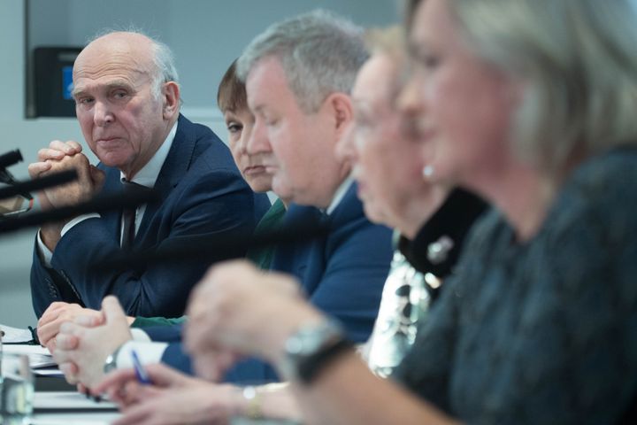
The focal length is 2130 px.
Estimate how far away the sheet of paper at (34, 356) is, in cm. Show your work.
Endpoints: (3, 353), (50, 353)
Real size: about 10.5 cm
Apparent size = 50 - 3 = 47 px
Distance = focal length * real size / apparent size = 2130 * 10.5 / 47 = 475.9 cm
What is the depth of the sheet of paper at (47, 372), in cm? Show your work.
Endpoints: (32, 371), (62, 372)
Real size: about 6.1 cm
Apparent size = sqrt((62 - 32)^2 + (372 - 371)^2) = 30 px
Distance = focal length * real size / apparent size = 2130 * 6.1 / 30 = 433.1 cm
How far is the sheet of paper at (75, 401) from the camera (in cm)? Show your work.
Endpoints: (33, 403), (113, 403)
Real size: about 13.4 cm
Apparent size = 113 - 33 = 80 px
Distance = focal length * real size / apparent size = 2130 * 13.4 / 80 = 356.8 cm
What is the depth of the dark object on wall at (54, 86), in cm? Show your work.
Endpoints: (56, 46), (56, 117)
Real size: about 31.8 cm
Apparent size = 117 - 46 = 71 px
Distance = focal length * real size / apparent size = 2130 * 31.8 / 71 = 954.0 cm
